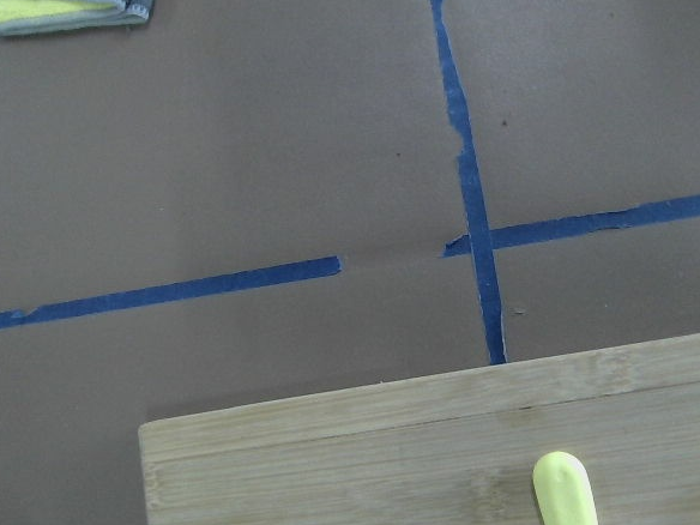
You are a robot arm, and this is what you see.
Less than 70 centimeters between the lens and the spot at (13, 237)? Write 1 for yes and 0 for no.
1

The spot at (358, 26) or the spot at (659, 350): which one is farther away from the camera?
the spot at (358, 26)

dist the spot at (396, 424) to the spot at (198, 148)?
about 18.8 centimeters

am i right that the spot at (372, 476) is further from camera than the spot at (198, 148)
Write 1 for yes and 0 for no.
0

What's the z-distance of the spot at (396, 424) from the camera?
about 26.1 centimeters

